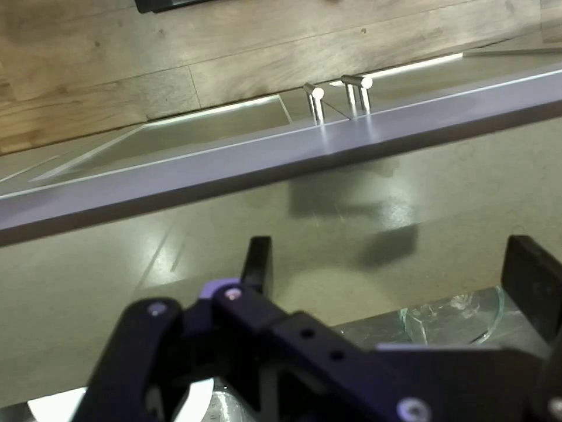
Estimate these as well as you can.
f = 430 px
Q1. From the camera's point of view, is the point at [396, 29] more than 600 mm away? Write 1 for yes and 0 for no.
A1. 1

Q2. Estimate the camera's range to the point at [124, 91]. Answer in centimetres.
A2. 119 cm.

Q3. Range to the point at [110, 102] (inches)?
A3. 47 in.

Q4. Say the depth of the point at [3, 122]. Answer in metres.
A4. 1.21 m.

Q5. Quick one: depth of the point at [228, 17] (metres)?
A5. 1.14 m.

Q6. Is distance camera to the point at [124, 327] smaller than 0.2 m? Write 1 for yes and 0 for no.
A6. 1

